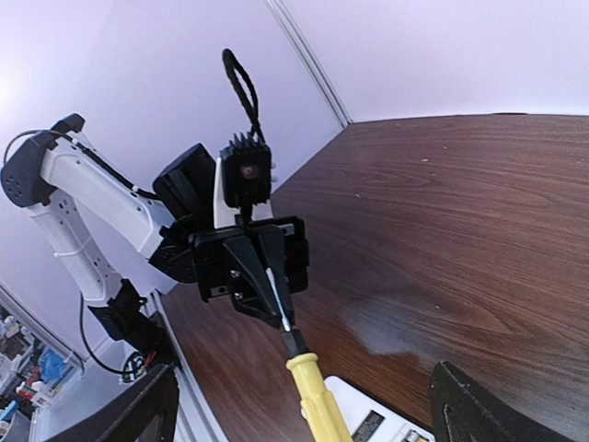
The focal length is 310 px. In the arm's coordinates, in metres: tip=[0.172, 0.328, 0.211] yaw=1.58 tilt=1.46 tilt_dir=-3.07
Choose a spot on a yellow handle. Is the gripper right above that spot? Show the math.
Yellow handle: pixel (317, 401)
Where the gripper would land: below the picture
Offset right in the picture ≈ -0.031 m
Offset up in the picture ≈ 0.029 m
Picture right, in the arm's axes = (cos(yaw), sin(yaw)) = (cos(1.58), sin(1.58)) = (-0.009, 1.000)
Picture up, in the arm's axes = (-sin(yaw), cos(yaw)) = (-1.000, -0.009)
Move = offset right × picture right + offset up × picture up = -0.031 × (-0.009, 1.000) + 0.029 × (-1.000, -0.009) = (-0.029, -0.031) m
Target = tip + move = (0.172, 0.328) + (-0.029, -0.031) = (0.143, 0.297) m
Distance to move = √((-0.029)² + (-0.031)²) = 0.042 m
Lined up (within 0.02 m)? 0.042 ≥ 0.02, so no
